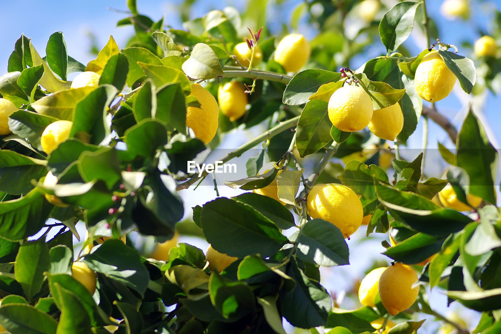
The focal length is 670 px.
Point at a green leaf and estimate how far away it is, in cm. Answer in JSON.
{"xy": [239, 229], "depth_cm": 81.9}
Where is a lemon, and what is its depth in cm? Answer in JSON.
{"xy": [203, 114], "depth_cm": 86.6}
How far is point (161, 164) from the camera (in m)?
0.717
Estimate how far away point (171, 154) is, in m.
0.724
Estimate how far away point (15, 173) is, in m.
0.786
